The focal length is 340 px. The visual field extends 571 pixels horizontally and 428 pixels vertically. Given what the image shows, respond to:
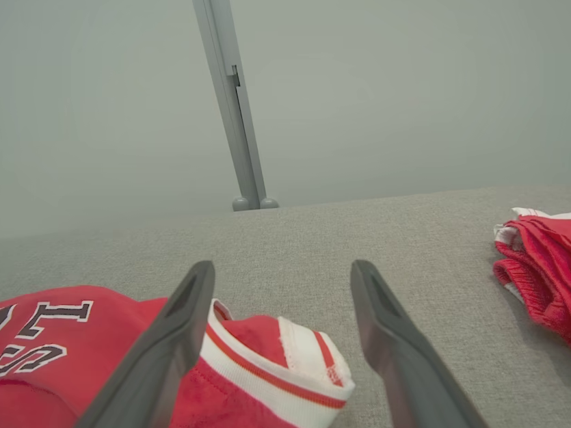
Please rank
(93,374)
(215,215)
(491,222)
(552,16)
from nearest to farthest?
1. (93,374)
2. (491,222)
3. (215,215)
4. (552,16)

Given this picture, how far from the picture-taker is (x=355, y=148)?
26.25 inches

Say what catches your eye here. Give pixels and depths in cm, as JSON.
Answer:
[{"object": "grey vertical post", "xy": [229, 89], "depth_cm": 65.5}]

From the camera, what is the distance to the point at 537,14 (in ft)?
1.754

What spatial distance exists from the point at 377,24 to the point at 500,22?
19.0 centimetres

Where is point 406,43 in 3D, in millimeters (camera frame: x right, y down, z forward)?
(196, -278, 573)

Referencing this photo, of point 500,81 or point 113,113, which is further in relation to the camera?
point 113,113

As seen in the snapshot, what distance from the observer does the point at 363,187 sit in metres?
0.704

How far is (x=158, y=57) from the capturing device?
2.087ft

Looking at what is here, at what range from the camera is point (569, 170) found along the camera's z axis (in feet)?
2.106

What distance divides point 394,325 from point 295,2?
1.984ft

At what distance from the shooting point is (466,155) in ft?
2.136

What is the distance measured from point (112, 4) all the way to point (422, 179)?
651 mm

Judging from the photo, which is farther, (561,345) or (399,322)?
(561,345)

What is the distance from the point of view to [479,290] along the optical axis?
249 mm

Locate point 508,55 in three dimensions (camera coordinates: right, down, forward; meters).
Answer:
(0.360, -0.256, 0.566)

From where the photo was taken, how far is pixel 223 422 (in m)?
0.129

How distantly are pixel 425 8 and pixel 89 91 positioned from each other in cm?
62.6
